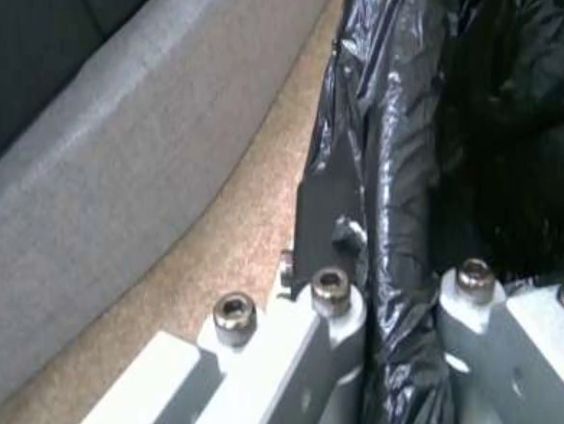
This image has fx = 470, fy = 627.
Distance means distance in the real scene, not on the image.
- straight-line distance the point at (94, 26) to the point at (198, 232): 20.9 cm.
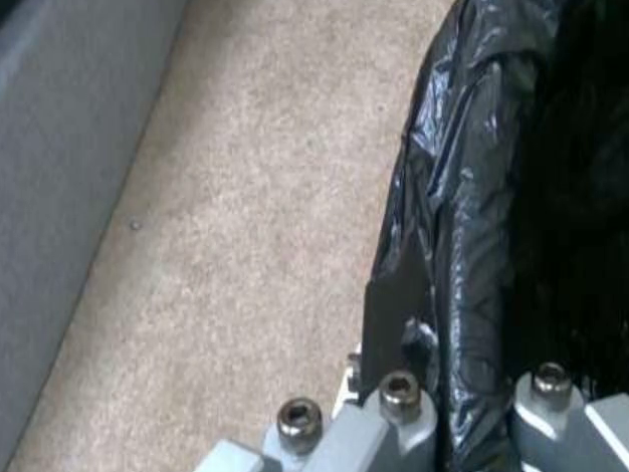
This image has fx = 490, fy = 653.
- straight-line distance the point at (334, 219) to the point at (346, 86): 16.1 cm.
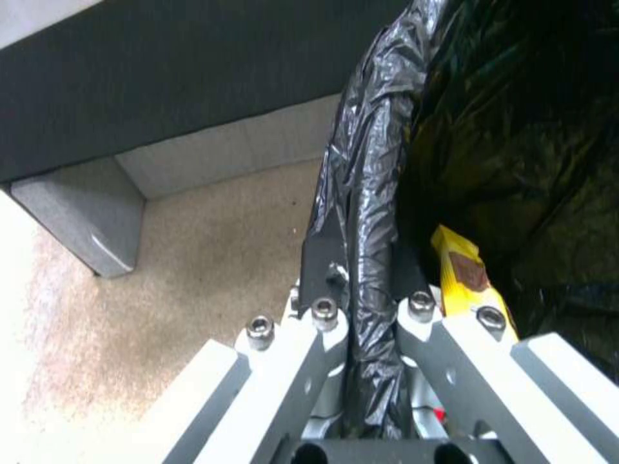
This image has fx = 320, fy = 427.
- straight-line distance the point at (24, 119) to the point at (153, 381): 29.8 cm.
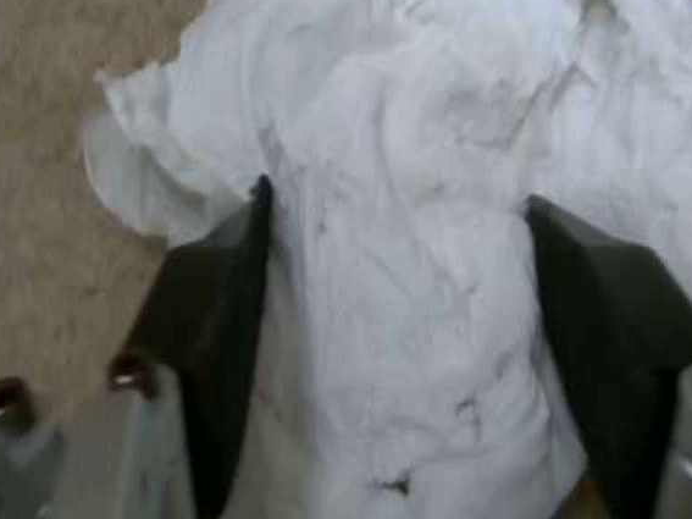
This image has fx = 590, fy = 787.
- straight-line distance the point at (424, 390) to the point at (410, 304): 1.3 cm.
